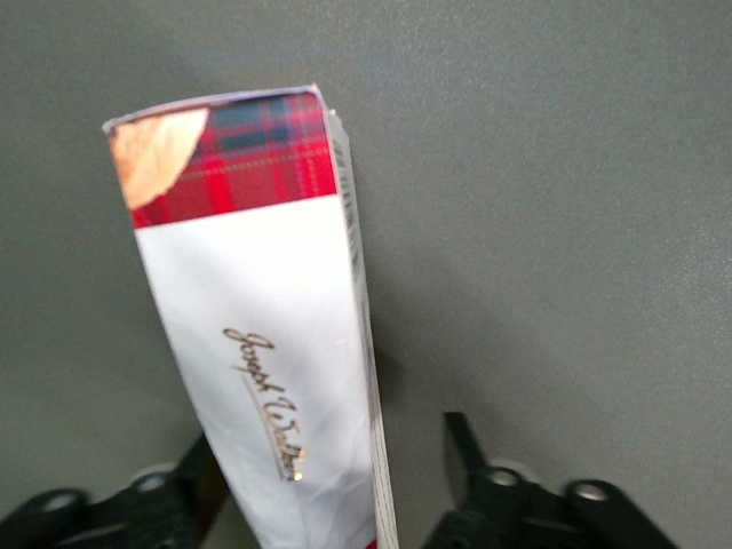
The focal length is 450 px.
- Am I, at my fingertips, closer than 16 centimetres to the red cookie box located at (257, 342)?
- Yes.
